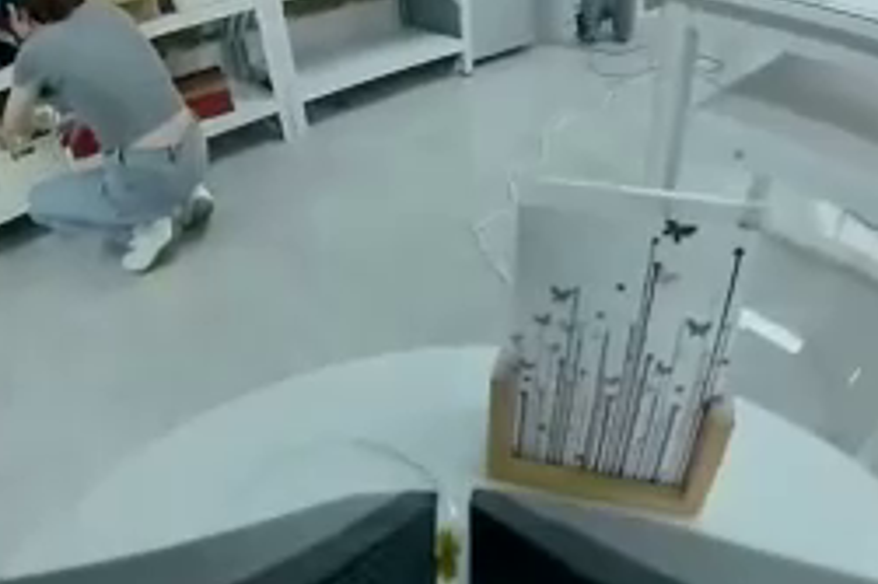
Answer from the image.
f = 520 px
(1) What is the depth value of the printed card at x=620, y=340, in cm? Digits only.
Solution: 20.3
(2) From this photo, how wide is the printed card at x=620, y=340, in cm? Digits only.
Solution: 8.9
